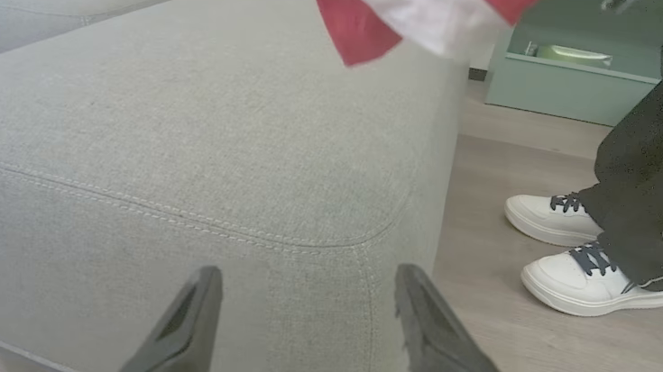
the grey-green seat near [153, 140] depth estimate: 35.4 cm
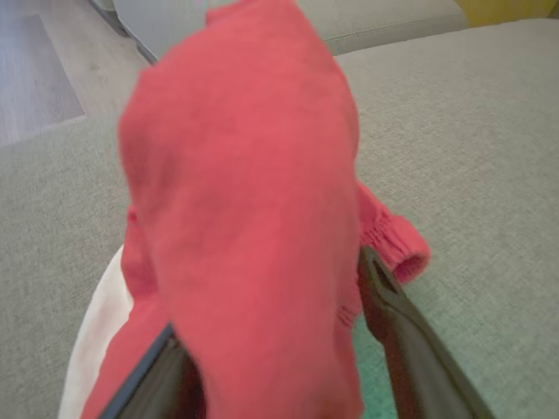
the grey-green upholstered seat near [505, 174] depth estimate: 20.6 cm
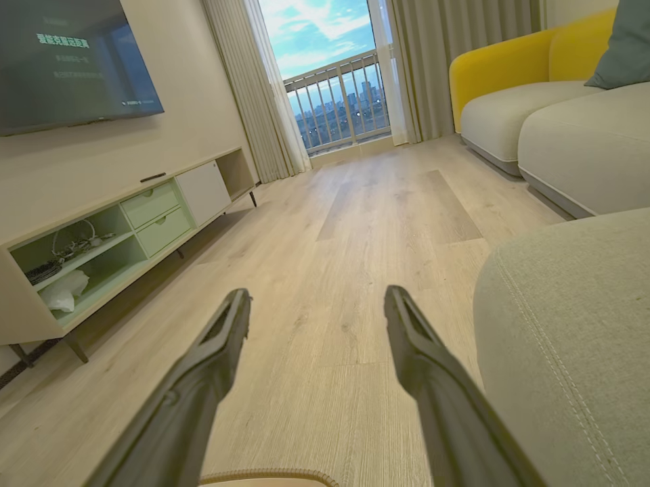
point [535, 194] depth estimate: 148.4 cm
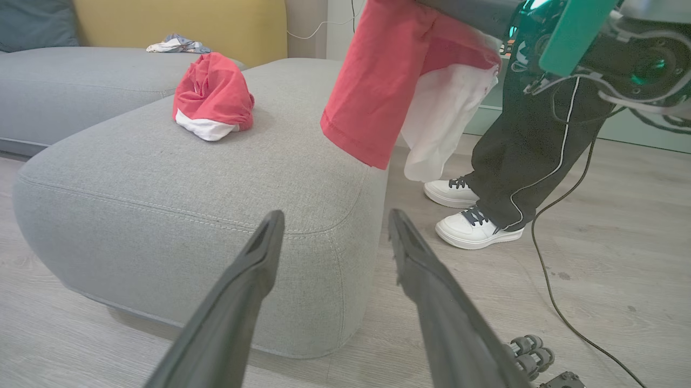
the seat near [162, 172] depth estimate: 34.1 cm
